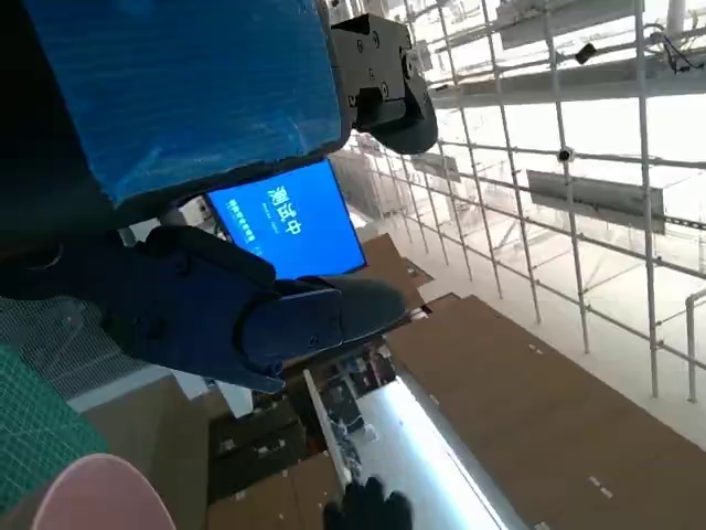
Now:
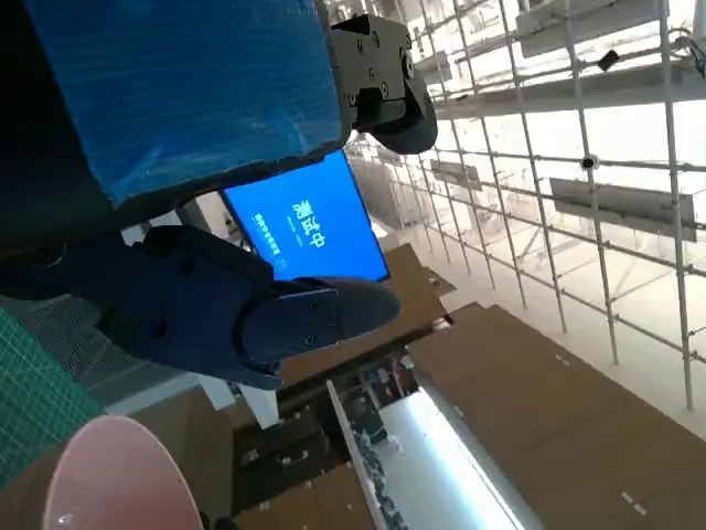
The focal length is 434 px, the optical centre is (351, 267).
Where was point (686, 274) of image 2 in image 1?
[655, 266]
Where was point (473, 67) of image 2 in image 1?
[454, 58]
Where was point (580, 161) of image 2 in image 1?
[557, 154]
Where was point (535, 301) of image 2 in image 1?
[510, 292]
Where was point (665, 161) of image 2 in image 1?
[638, 155]
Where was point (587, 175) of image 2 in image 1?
[563, 167]
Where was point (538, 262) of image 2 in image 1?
[514, 253]
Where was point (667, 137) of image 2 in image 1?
[640, 131]
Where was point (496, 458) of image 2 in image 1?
[471, 445]
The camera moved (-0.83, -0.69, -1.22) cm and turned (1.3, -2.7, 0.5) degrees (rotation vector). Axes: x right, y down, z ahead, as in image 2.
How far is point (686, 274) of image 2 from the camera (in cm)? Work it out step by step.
In image 1: (655, 266)
Lens distortion: small
Corrected for the turn = (655, 266) rotated by (-1.3, 2.7, -0.5) degrees = (687, 273)
Shift in x = 687 - 686 = 1 px, too small to triangulate
Depth ≈ 262.6 cm
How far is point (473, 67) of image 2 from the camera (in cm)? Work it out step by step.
In image 1: (454, 58)
Lens distortion: small
Corrected for the turn = (454, 58) rotated by (-1.3, 2.7, -0.5) degrees = (473, 67)
Shift in x = 473 - 473 = 0 px, too small to triangulate
Depth ≈ 373.1 cm
